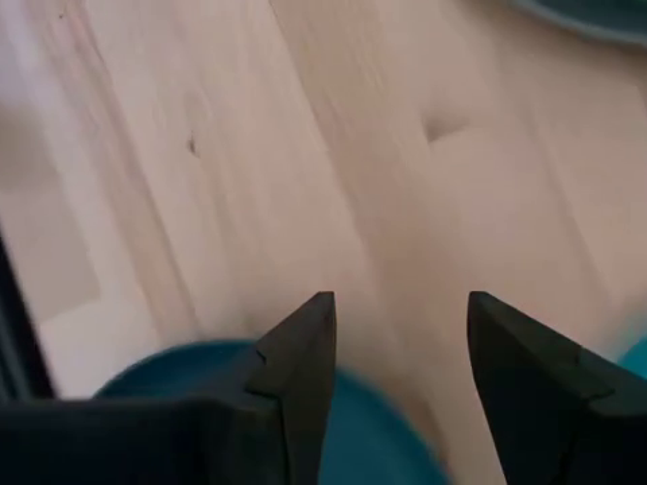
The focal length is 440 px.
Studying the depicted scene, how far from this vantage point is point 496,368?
0.09 meters

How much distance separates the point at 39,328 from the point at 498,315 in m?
0.26

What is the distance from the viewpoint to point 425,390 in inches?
8.15

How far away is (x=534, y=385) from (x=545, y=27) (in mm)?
182

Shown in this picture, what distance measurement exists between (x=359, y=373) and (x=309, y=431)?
147mm

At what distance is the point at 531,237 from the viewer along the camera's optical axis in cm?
19.4

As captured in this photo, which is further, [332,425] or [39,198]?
[39,198]

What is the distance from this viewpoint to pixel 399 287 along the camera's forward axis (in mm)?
209

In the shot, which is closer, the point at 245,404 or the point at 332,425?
the point at 245,404

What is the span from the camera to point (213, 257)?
9.18 inches

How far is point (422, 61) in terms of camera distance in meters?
0.20

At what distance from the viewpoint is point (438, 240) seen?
20.4cm

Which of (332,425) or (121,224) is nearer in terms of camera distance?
(332,425)

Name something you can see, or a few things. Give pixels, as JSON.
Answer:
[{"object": "dark teal plate", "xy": [189, 377]}]

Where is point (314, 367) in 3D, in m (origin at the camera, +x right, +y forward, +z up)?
(-0.001, 0.074, -0.021)

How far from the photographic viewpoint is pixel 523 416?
0.08m

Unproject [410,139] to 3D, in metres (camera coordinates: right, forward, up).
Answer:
(0.042, 0.207, 0.049)

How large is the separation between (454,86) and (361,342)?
13.1cm
